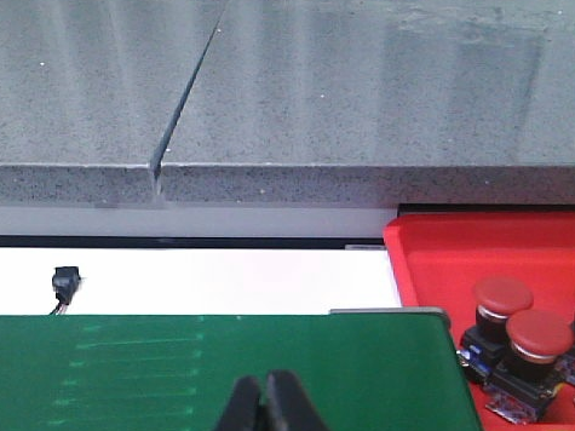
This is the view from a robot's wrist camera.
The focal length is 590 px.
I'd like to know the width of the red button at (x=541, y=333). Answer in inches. 1.4 in
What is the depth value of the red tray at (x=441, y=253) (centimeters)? 55.7 cm from the camera.
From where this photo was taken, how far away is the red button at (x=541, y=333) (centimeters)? 36.6 cm from the camera.
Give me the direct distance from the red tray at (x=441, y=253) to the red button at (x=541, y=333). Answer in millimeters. About 198 mm.
